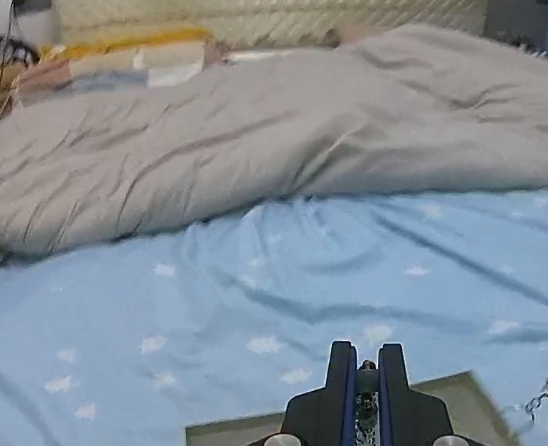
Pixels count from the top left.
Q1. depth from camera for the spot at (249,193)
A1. around 73.2 centimeters

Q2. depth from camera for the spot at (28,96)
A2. around 123.4 centimeters

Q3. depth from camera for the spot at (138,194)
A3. around 69.1 centimeters

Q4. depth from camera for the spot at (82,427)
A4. around 43.3 centimeters

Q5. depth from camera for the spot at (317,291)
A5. around 58.7 centimeters

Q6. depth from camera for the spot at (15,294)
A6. around 60.5 centimeters

